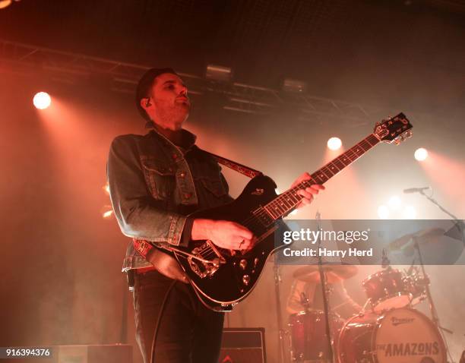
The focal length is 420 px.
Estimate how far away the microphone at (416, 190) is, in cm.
602.7
